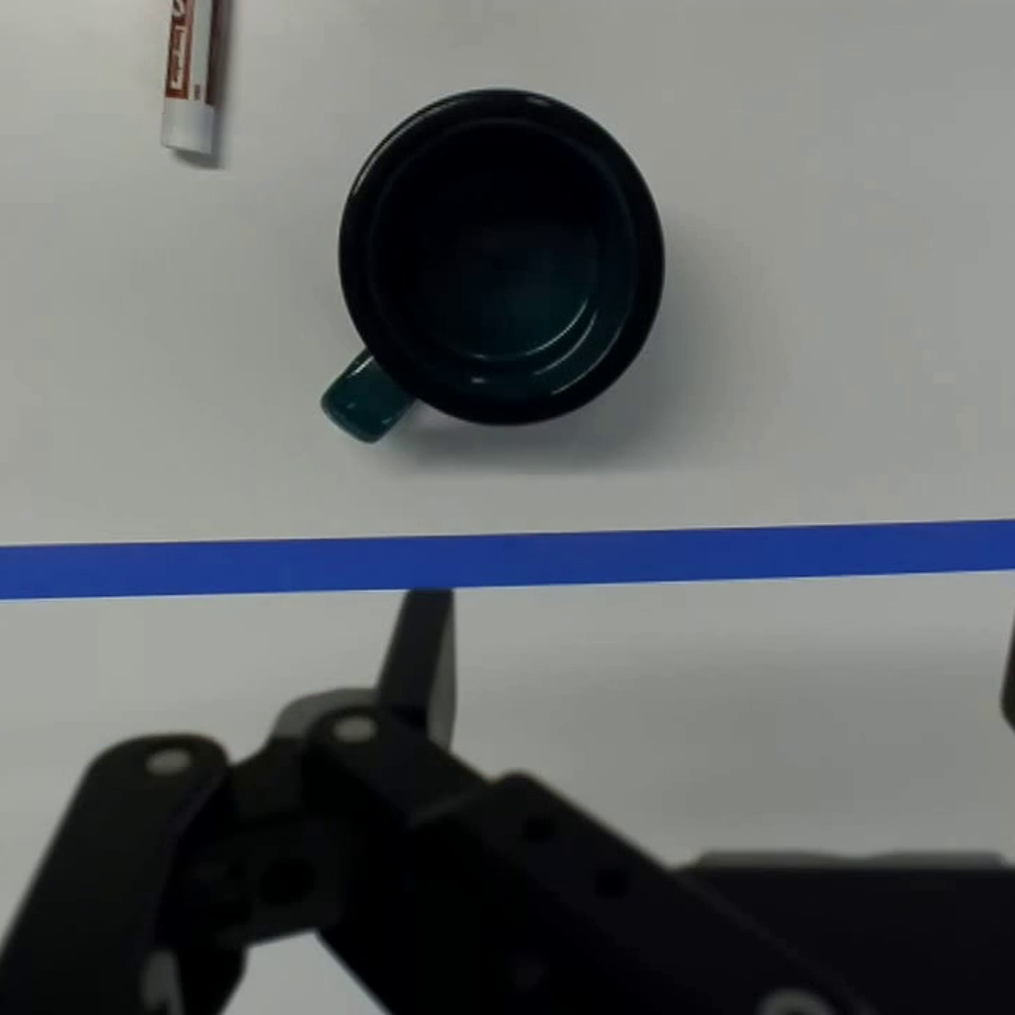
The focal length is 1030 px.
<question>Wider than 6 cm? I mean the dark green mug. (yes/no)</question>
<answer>yes</answer>
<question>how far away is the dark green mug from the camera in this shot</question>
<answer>approximately 40.0 cm</answer>
